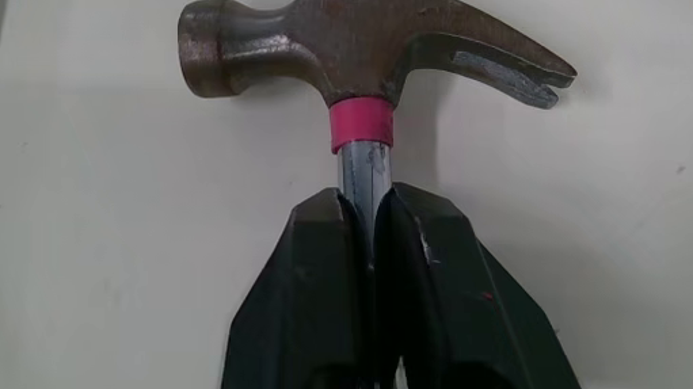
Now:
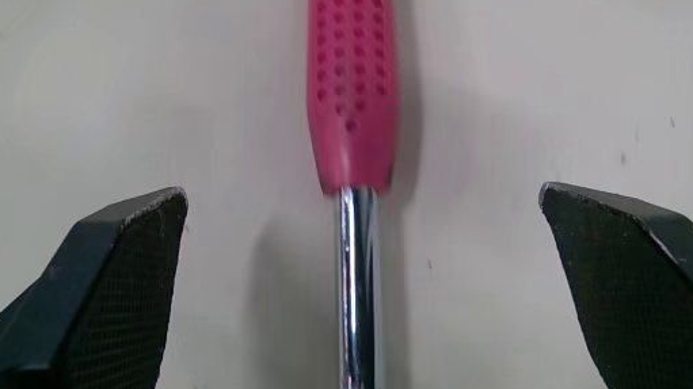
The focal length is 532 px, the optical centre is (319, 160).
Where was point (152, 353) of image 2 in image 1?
on the gripper
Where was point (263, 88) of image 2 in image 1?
[282, 179]
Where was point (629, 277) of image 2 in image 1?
on the gripper
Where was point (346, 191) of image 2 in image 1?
moved
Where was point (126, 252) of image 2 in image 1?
on the gripper
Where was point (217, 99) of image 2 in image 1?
[236, 211]
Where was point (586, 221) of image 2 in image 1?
on the gripper
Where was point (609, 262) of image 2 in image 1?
on the gripper
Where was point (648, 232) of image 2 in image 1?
on the gripper
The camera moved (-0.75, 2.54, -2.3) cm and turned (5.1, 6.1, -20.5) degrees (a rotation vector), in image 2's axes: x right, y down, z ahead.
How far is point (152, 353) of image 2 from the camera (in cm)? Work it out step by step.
In image 1: it moves with the camera, so can't triangulate
Estimated depth: about 8.2 cm
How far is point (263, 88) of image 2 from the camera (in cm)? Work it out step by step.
In image 1: (282, 179)
Lens distortion: small
With the camera's turn undone = (282, 179) rotated by (-5.1, -6.1, 20.5) degrees = (212, 202)
Parallax in y = 202 - 88 = 114 px
Pixels from centre = 202 - 160 = 42 px
Depth = (focal length * move down - pixels from centre * move ahead) / parallax = (532 * 2.54 - 42 * (-2.3)) / 114 = (1351.28 - (-96.6)) / 114 = 1447.88 / 114 = 12.7 cm
